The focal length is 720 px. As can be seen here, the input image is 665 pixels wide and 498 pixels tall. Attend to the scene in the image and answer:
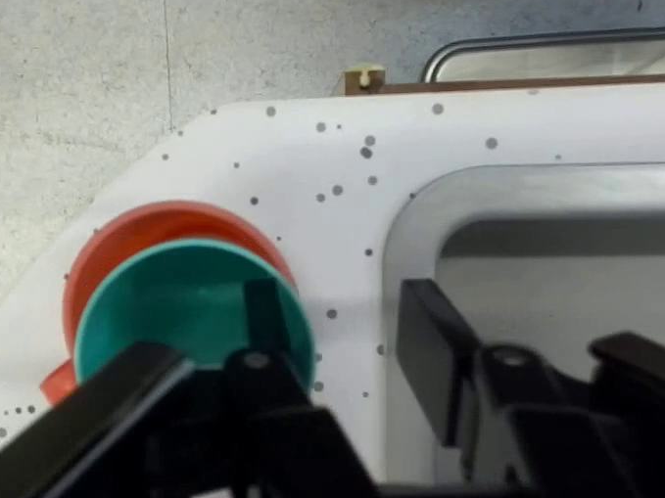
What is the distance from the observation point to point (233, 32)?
2.451ft

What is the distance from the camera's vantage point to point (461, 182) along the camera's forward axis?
20.9 centimetres

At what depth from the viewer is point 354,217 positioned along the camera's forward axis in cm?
21.0

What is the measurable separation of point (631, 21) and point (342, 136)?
0.646 meters

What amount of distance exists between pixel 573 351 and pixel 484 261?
1.87 inches

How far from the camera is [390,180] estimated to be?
0.688 ft

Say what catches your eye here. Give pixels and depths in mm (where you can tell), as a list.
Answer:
- grey sink (581, 190): 211 mm
- red cup (110, 256)
- green cup (179, 286)

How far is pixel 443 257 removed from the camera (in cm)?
27.9

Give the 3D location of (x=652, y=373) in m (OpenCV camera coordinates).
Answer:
(0.050, 0.020, 0.122)

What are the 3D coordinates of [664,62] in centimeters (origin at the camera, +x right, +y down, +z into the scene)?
(14.1, -8.1, 33.5)

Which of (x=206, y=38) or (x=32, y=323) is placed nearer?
(x=32, y=323)

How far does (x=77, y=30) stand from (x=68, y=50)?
0.023 meters

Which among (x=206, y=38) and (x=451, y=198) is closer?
(x=451, y=198)

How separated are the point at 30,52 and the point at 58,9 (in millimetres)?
55

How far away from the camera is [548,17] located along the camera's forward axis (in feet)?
2.468

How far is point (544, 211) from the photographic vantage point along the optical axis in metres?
0.212

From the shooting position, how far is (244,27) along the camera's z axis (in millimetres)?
747

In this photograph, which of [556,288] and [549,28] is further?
[549,28]
